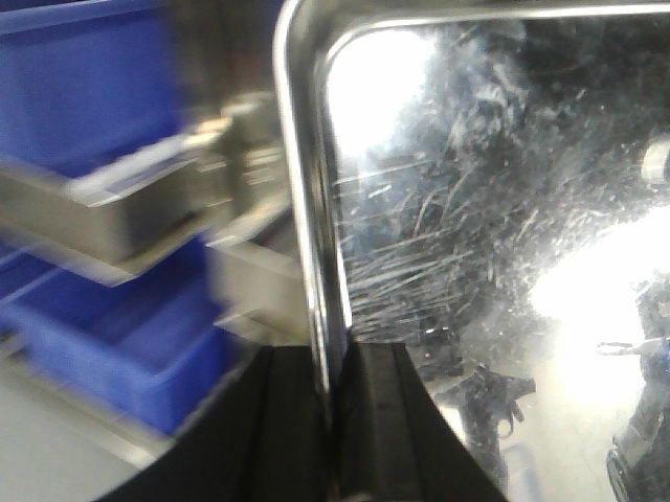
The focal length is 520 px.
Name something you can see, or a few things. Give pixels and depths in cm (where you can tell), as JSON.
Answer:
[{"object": "grey steel shelf rail", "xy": [95, 214], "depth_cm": 48.8}, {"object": "deep blue plastic bin", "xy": [106, 346]}]

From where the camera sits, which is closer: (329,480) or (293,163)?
(329,480)

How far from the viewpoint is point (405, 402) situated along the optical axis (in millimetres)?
86

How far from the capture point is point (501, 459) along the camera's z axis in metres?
0.17

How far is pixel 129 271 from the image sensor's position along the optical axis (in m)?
0.54

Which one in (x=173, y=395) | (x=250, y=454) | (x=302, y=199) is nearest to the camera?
(x=250, y=454)

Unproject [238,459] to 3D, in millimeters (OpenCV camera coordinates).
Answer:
(-12, 32, 71)

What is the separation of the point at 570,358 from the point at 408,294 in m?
0.06

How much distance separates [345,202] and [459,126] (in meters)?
0.04

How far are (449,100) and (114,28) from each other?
50.1cm

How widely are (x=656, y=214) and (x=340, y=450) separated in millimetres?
127

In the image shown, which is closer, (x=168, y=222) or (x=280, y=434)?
(x=280, y=434)

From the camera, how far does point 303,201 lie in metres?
0.14

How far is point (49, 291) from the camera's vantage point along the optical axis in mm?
933

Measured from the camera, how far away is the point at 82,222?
1.639 ft

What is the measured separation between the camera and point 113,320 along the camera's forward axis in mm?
974

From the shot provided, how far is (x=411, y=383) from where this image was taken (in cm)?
9.3

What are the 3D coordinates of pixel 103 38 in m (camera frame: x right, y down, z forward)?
(-0.228, -0.198, 0.540)
